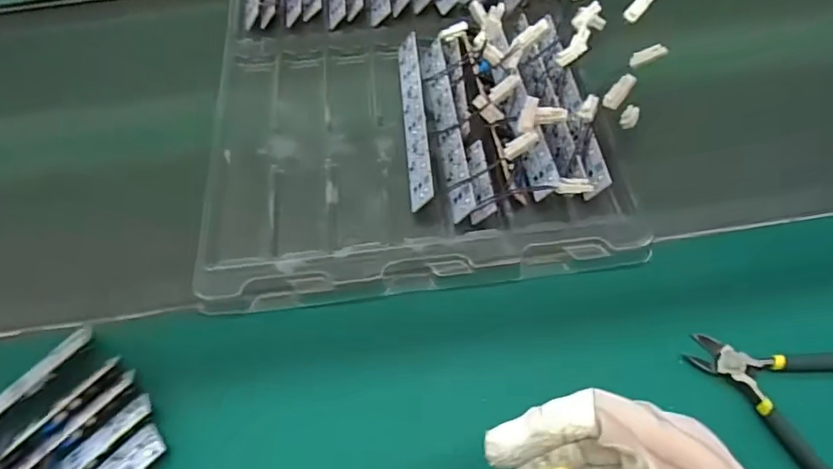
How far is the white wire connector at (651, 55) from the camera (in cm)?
39.2
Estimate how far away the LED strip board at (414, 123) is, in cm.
42.0
